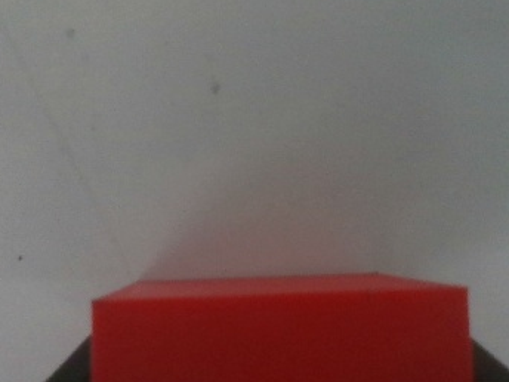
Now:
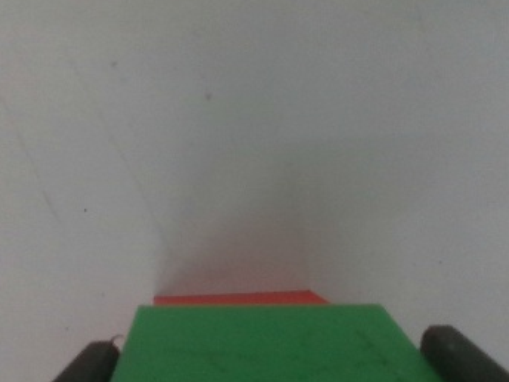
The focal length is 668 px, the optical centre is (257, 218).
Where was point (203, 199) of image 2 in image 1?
[194, 231]
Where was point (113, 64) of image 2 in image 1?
[61, 22]
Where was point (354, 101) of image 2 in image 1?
[423, 92]
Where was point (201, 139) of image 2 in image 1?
[194, 142]
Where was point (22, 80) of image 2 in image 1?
out of view
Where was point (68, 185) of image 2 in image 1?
out of view
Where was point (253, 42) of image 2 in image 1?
out of view
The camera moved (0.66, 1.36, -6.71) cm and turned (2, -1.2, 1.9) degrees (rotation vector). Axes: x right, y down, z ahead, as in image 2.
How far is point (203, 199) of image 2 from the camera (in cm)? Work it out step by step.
In image 1: (194, 231)
Lens distortion: small
Corrected for the turn = (194, 231) rotated by (-2, 1.2, -1.9) degrees = (209, 256)
Parallax in y = 256 - 199 = 57 px
Pixels from centre = 256 - 218 = 38 px
Depth = (focal length * move down - pixels from centre * move ahead) / parallax = (668 * 1.36 - 38 * (-6.71)) / 57 = (908.48 - (-254.98)) / 57 = 1163.46 / 57 = 20.4 cm
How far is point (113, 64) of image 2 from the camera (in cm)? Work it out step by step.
In image 1: (61, 22)
Lens distortion: small
Corrected for the turn = (61, 22) rotated by (-2, 1.2, -1.9) degrees = (72, 54)
Parallax in x = 72 - 113 = -41 px
Pixels from centre = 72 - 257 = -185 px
Depth = (focal length * move right - pixels from centre * move ahead) / parallax = (668 * 0.66 - (-185) * (-6.71)) / (-41) = (440.88 - 1241.35) / (-41) = -800.47 / (-41) = 19.5 cm
